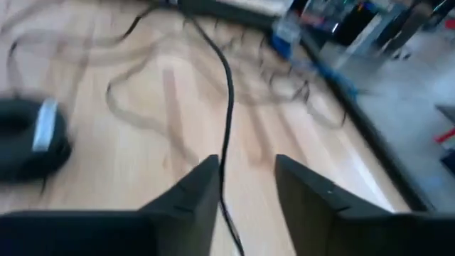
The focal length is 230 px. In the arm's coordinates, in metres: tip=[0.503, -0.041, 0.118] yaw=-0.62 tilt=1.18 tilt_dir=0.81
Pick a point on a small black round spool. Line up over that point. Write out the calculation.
Small black round spool: pixel (27, 164)
Spot straight below the gripper: (193, 248)
Error right in the image ≈ -0.128 m
Error up in the image ≈ 0.029 m
Image right, in the arm's axes = (cos(yaw), sin(yaw)) = (cos(-0.62), sin(-0.62)) = (0.814, -0.581)
Image up, in the arm's axes = (-sin(yaw), cos(yaw)) = (0.581, 0.814)
Move = error right × image right + error up × image up = -0.128 × (0.814, -0.581) + 0.029 × (0.581, 0.814) = (-0.087, 0.098) m
Goal = tip + move = (0.503, -0.041) + (-0.087, 0.098) = (0.416, 0.057) m
Distance to move = √((-0.087)² + 0.098²) = 0.131 m
Already lined up (within 0.02 m)? 0.131 ≥ 0.02, so no
